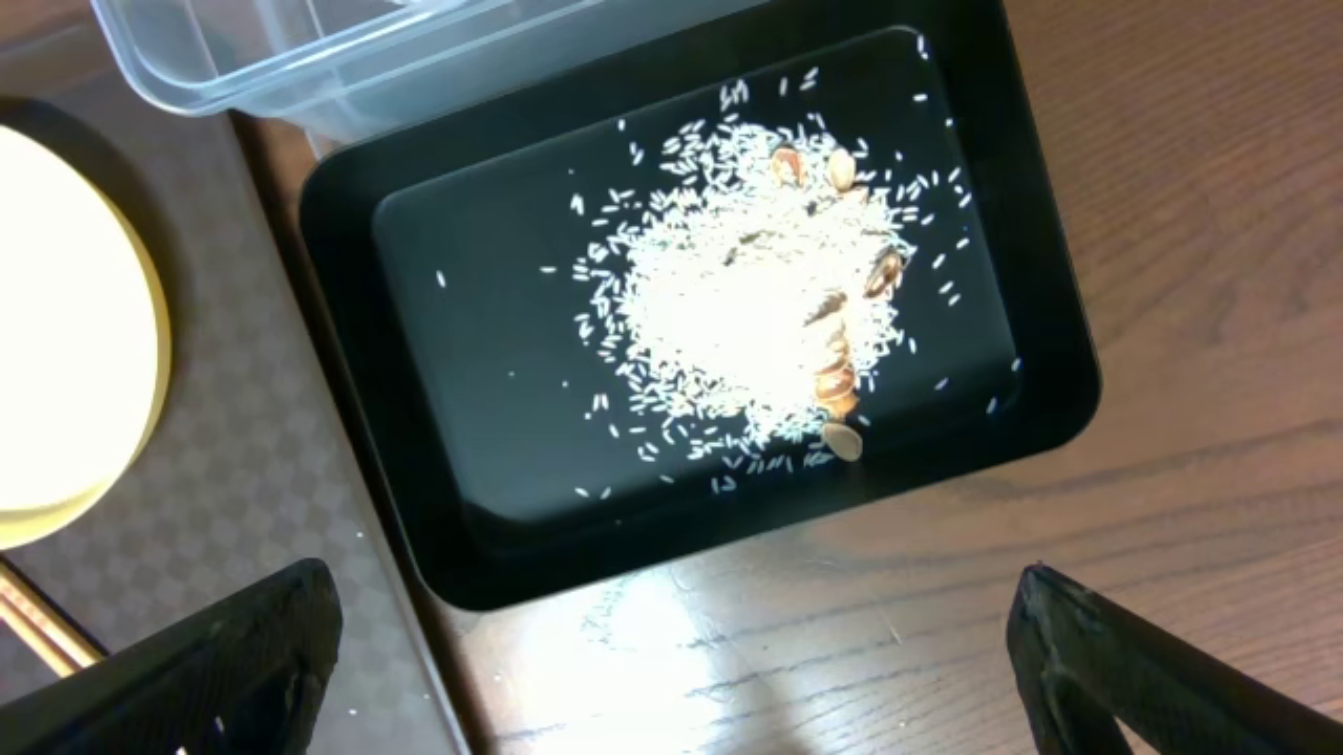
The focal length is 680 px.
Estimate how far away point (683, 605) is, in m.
0.308
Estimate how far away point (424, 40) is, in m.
0.201
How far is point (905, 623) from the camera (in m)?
0.305
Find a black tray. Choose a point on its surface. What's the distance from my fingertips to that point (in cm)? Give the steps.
Where the fingertips would meet: pixel (663, 624), depth ≈ 9.5 cm
Black tray: pixel (435, 200), depth ≈ 29.4 cm
Forward = object depth − fingertip depth = 29.4 − 9.5 = 19.9 cm
Right of the fingertips ≈ -9.9 cm
Down from the fingertips ≈ -11.0 cm
Total distance = √(forward² + right² + down²) = √(19.9² + (-9.9)² + (-11.0)²) = 24.8 cm
